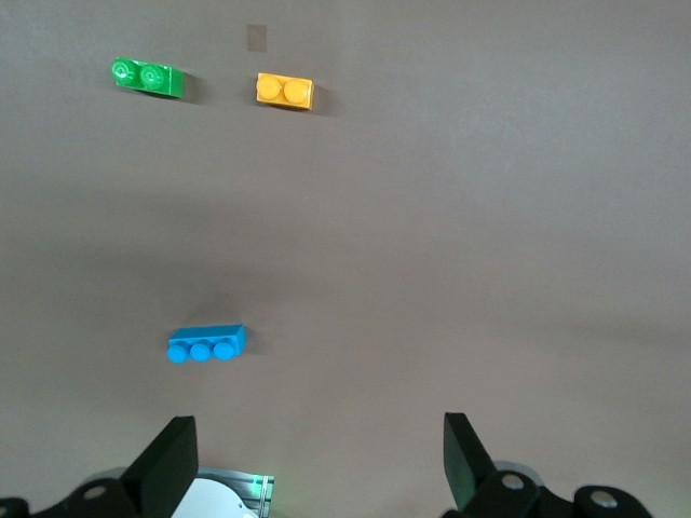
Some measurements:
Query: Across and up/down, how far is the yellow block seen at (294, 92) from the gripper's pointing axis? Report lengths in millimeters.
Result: It's 54 mm left and 232 mm up.
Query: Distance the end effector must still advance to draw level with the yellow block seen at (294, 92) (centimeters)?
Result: Estimated 34.1 cm.
